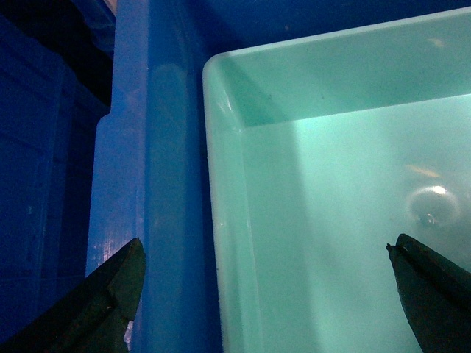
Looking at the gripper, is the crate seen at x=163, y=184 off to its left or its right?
Left.

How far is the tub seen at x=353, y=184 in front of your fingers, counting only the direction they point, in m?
0.130 metres.

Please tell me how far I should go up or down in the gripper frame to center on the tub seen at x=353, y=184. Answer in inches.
Down by 2.0 inches.

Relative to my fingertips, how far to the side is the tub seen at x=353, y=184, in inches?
Right by 3.1 inches.

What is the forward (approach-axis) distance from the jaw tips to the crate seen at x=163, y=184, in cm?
3.2 centimetres.

